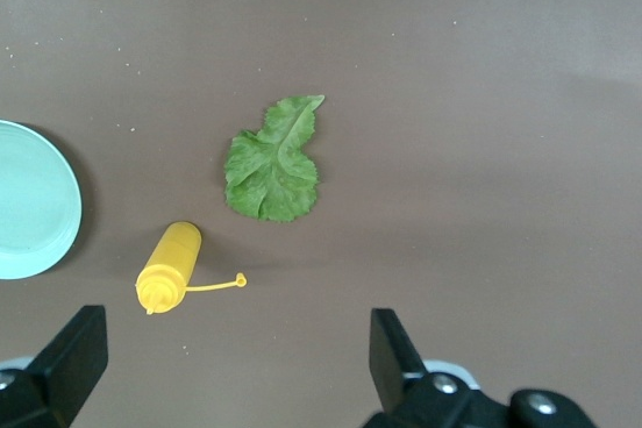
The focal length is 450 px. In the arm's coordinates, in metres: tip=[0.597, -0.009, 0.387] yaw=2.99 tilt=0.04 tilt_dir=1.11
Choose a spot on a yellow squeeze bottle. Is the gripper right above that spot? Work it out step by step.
Yellow squeeze bottle: at (162, 282)
Spot straight below the gripper: (264, 158)
Offset right in the picture ≈ -0.095 m
Offset up in the picture ≈ -0.095 m
Picture right, in the arm's axes = (cos(yaw), sin(yaw)) = (cos(2.99), sin(2.99)) = (-0.989, 0.151)
Picture up, in the arm's axes = (-sin(yaw), cos(yaw)) = (-0.151, -0.989)
Move = offset right × picture right + offset up × picture up = -0.095 × (-0.989, 0.151) + (-0.095) × (-0.151, -0.989) = (0.108, 0.080) m
New position = tip + move = (0.597, -0.009) + (0.108, 0.080) = (0.705, 0.071) m
Distance to move = √(0.108² + 0.080²) = 0.134 m
Lined up (within 0.02 m)? 0.134 ≥ 0.02, so no
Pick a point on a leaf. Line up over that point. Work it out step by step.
Leaf: at (271, 176)
Spot straight below the gripper: (264, 158)
Offset right in the picture ≈ 0.008 m
Offset up in the picture ≈ -0.023 m
Picture right, in the arm's axes = (cos(yaw), sin(yaw)) = (cos(2.99), sin(2.99)) = (-0.989, 0.151)
Picture up, in the arm's axes = (-sin(yaw), cos(yaw)) = (-0.151, -0.989)
Move = offset right × picture right + offset up × picture up = 0.008 × (-0.989, 0.151) + (-0.023) × (-0.151, -0.989) = (-0.004, 0.024) m
New position = tip + move = (0.597, -0.009) + (-0.004, 0.024) = (0.593, 0.015) m
Distance to move = √((-0.004)² + 0.024²) = 0.024 m
Lined up to begin with (within 0.02 m)? 0.024 ≥ 0.02, so no
